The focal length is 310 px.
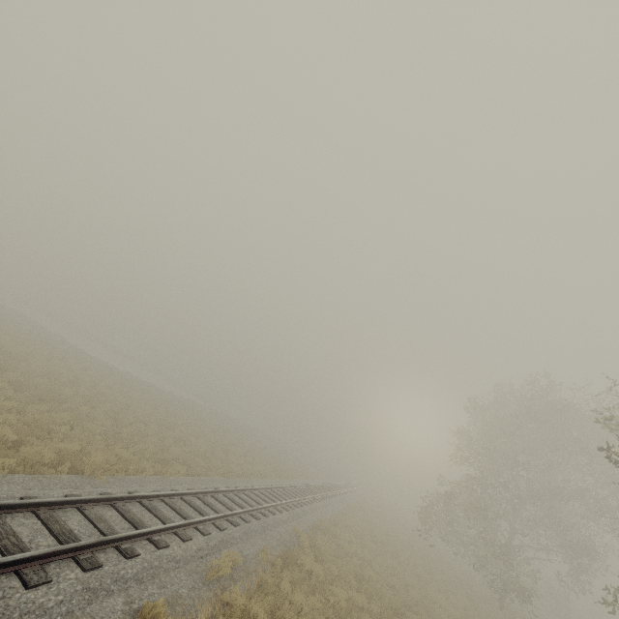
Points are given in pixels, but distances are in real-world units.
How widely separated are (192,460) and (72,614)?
12927mm

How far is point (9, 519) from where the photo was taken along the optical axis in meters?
6.12

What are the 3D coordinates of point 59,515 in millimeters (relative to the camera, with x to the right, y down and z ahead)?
(-5670, 4661, 7020)

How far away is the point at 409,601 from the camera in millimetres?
13914

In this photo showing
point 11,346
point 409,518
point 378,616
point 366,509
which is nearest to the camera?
point 378,616

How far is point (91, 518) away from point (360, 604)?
9905 millimetres

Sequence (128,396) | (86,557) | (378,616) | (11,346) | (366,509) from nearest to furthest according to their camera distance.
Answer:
(86,557) < (378,616) < (11,346) < (128,396) < (366,509)

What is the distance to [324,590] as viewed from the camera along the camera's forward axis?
1153cm

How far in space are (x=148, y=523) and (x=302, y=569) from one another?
6880mm

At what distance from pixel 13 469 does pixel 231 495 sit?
28.6ft

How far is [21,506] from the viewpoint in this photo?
6.43m

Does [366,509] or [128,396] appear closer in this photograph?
[128,396]

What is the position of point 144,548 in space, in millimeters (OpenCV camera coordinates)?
(-3965, 5755, 7441)

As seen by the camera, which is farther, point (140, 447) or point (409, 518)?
point (409, 518)

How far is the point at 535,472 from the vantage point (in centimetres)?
2341

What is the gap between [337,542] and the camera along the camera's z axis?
17359 millimetres

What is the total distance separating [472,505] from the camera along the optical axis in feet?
73.0

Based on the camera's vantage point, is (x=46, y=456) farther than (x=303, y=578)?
No

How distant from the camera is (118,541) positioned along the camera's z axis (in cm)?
702

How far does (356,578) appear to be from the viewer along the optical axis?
13984mm

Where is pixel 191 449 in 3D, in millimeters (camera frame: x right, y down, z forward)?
(-7606, 9045, 20031)
